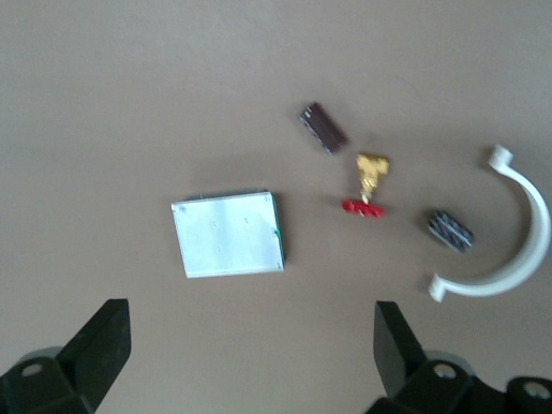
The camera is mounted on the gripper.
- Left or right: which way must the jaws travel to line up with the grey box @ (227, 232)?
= left
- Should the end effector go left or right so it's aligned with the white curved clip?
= right
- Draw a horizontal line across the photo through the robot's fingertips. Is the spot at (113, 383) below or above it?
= below
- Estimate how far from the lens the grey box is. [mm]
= 516
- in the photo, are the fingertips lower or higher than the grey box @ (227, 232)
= lower
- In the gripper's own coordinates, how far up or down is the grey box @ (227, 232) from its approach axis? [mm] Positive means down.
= 50
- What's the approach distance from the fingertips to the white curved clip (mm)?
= 321
